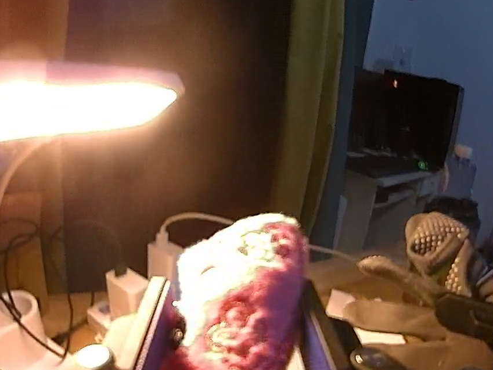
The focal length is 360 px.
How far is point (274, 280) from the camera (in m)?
0.11
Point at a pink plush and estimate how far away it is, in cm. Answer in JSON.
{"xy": [239, 280], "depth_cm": 10.4}
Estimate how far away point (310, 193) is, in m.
1.09
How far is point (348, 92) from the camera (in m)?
1.07
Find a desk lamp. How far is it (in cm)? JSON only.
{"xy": [33, 102], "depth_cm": 13.1}
